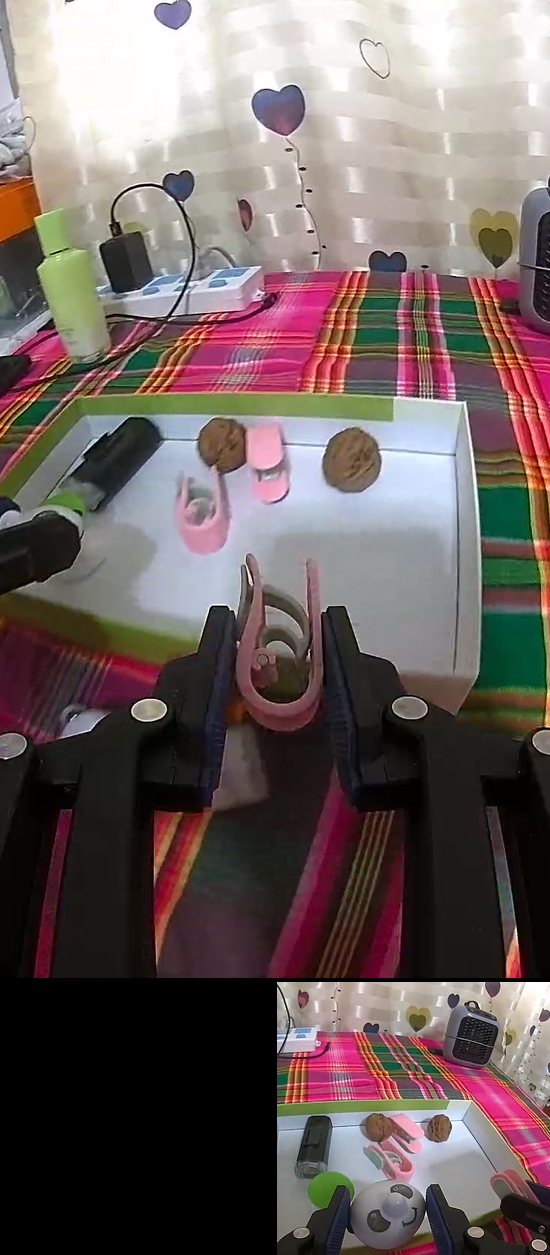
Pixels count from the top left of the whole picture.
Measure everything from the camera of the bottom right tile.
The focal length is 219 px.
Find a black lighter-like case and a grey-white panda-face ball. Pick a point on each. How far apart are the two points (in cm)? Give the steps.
Black lighter-like case: pixel (314, 1145), depth ≈ 18.5 cm
Grey-white panda-face ball: pixel (388, 1215), depth ≈ 10.4 cm
Gap across the image ≈ 7.2 cm
Depth gap = 18.5 - 10.4 = 8.1 cm
Straight-line distance = √(gap across the image² + depth gap²) = √(7.2² + 8.1²) = 10.8 cm
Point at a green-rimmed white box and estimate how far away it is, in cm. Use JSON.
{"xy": [480, 1124], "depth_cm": 25.8}
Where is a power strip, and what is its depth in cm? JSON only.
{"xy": [279, 1038], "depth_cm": 34.2}
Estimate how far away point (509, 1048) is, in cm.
63.9
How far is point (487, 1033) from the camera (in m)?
0.389
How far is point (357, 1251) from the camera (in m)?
0.127
